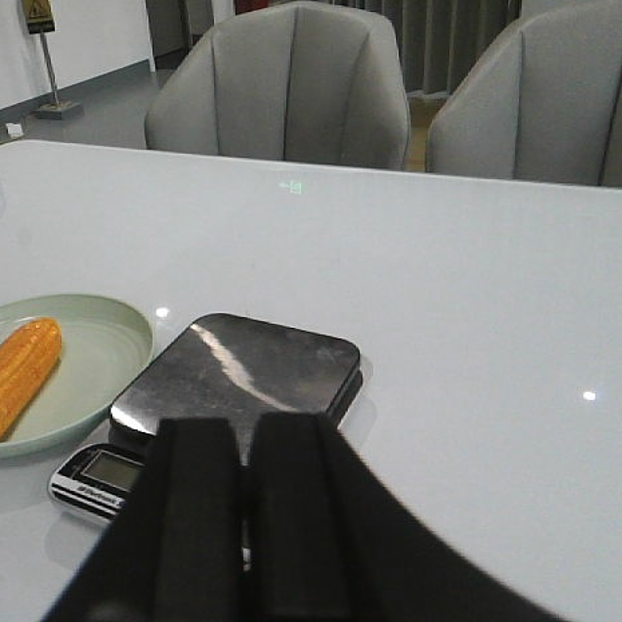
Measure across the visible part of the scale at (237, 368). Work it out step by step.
Real size ≈ 20.7 cm
Edges: (63, 463), (340, 338)
Size in the image = √((340 - 63)² + (463 - 338)²) = 304 px
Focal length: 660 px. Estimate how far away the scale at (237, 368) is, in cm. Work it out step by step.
Distance from the camera = focal length × real size / size in the image = 660 × 20.7 / 304 = 44.9 cm
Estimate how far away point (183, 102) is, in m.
1.24
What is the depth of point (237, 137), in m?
1.27
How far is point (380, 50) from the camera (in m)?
1.11
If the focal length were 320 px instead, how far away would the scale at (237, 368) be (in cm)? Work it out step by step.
Distance from the camera = focal length × real size / size in the image = 320 × 20.7 / 304 = 21.8 cm
